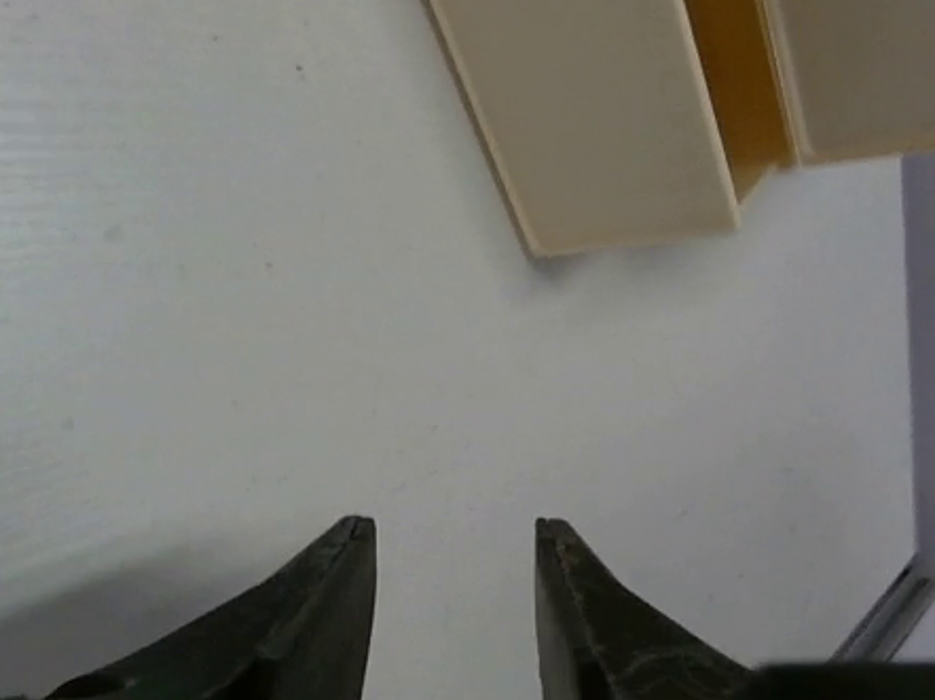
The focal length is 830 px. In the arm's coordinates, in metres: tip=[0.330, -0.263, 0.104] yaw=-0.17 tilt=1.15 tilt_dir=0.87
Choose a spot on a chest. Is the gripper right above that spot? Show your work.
Chest: pixel (582, 75)
Spot straight below the gripper: (202, 512)
Gap right in the picture ≈ 0.090 m
Gap up in the picture ≈ 0.126 m
Picture right, in the arm's axes = (cos(yaw), sin(yaw)) = (cos(-0.17), sin(-0.17)) = (0.986, -0.169)
Picture up, in the arm's axes = (-sin(yaw), cos(yaw)) = (0.169, 0.986)
Move = gap right · picture right + gap up · picture up = 0.090 · (0.986, -0.169) + 0.126 · (0.169, 0.986) = (0.110, 0.109) m
Target = tip + move = (0.330, -0.263) + (0.110, 0.109) = (0.440, -0.154) m
Length of the move = √(0.110² + 0.109²) = 0.155 m
Lined up (within 0.02 m)? 0.155 ≥ 0.02, so no
